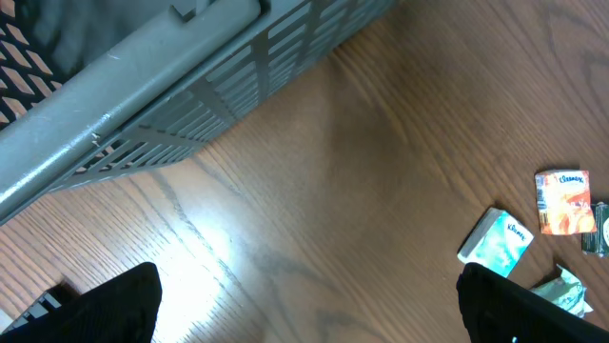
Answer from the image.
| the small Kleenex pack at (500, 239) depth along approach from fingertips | 20.8 centimeters |
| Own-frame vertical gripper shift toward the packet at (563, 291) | down |
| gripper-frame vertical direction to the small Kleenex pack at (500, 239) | down |
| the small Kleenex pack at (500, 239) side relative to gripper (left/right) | right |
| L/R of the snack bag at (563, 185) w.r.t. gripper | right |
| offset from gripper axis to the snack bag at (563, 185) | right by 29.7 centimeters and down by 9.7 centimeters |
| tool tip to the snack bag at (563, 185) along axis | 24.1 centimeters |
